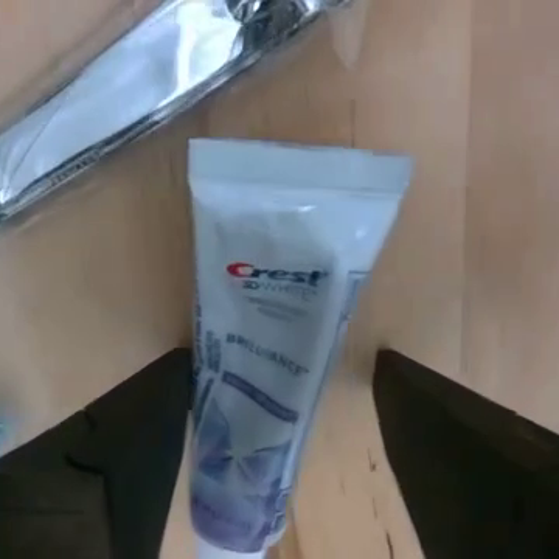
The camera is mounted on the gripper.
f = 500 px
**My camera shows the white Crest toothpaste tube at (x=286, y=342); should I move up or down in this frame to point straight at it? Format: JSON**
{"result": "up"}

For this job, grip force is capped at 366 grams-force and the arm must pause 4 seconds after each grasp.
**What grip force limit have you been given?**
366 grams-force

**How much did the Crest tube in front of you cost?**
I can't tell its price from the photo.

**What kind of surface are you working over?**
It is a light brown wooden surface.

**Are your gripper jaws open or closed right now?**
Open

